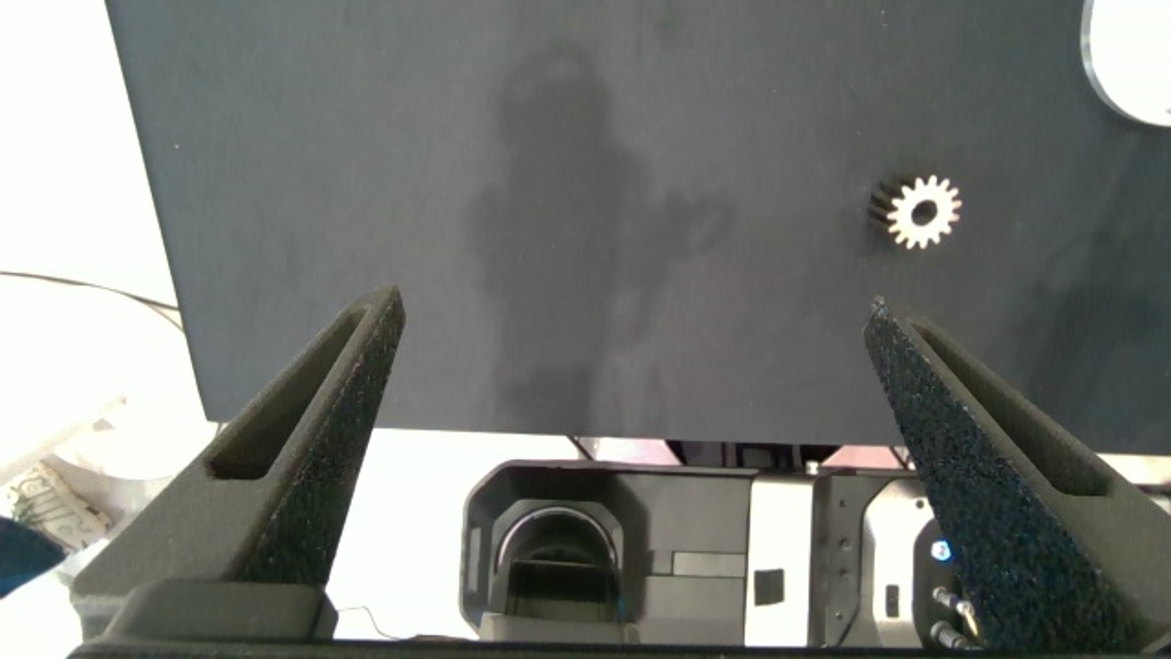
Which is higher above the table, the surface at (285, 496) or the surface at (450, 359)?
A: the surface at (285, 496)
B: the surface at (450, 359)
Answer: A
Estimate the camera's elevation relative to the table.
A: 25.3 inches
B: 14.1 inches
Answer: B
